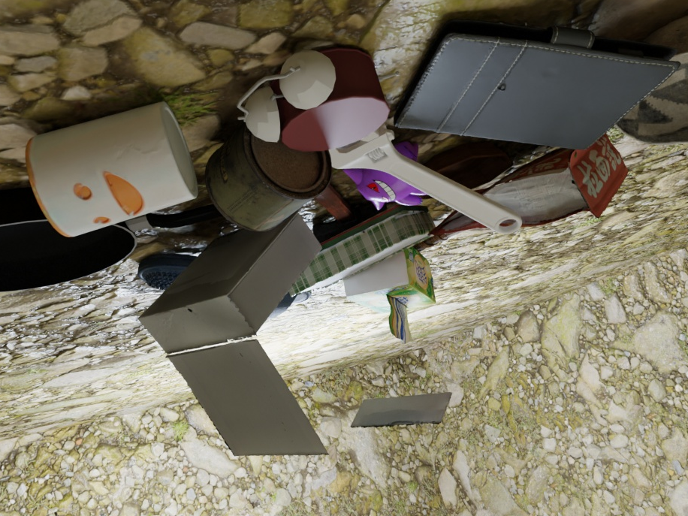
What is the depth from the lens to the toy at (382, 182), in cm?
77.1
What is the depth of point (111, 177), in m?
0.500
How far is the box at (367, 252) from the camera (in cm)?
94.5
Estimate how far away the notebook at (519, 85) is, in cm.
62.4
